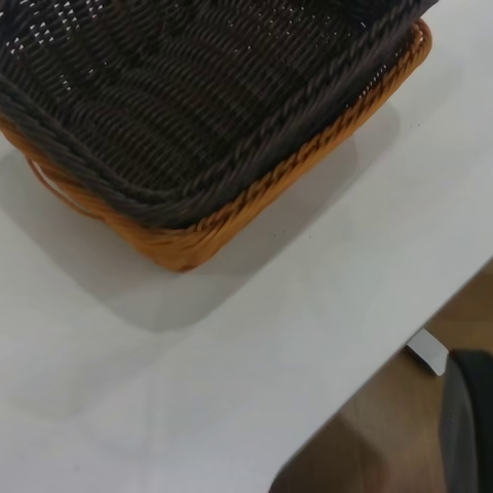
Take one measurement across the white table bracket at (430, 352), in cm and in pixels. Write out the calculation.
Physical size ≈ 6.0 cm
Endpoints: (422, 361), (440, 342)
Apparent size = √((440 − 422)² + (361 − 342)²) = 26 px
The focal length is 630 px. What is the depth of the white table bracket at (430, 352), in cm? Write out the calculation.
Depth = focal length × physical size ÷ apparent size = 630 × 6.0 ÷ 26 = 145.4 cm
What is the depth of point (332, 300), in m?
0.448
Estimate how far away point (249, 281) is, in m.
0.450
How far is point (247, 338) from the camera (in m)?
0.425
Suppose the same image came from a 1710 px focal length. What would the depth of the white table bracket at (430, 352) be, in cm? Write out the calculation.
Depth = focal length × physical size ÷ apparent size = 1710 × 6.0 ÷ 26 = 394.6 cm
